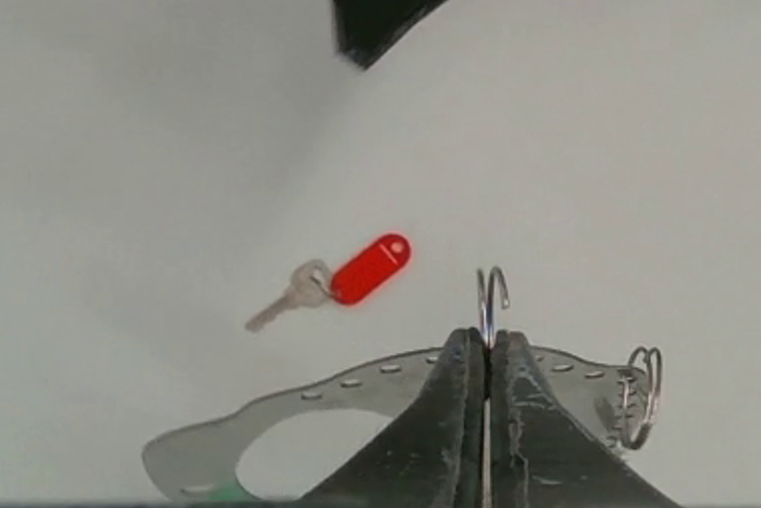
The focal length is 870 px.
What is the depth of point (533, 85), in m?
0.488
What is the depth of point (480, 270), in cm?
44.9
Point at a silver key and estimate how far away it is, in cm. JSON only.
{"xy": [308, 288], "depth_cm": 46.3}
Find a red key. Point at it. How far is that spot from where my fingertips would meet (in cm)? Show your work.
Where the fingertips would meet: pixel (489, 349), depth: about 14.9 cm
Red key: pixel (384, 258), depth: about 45.9 cm
Forward = object depth - fingertip depth = 45.9 - 14.9 = 31.0 cm
Right of the fingertips: about -5.9 cm
Down from the fingertips: about -1.1 cm
Total distance = sqrt(forward^2 + right^2 + down^2) = sqrt(31.0^2 + (-5.9)^2 + (-1.1)^2) = 31.6 cm
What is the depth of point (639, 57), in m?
0.483
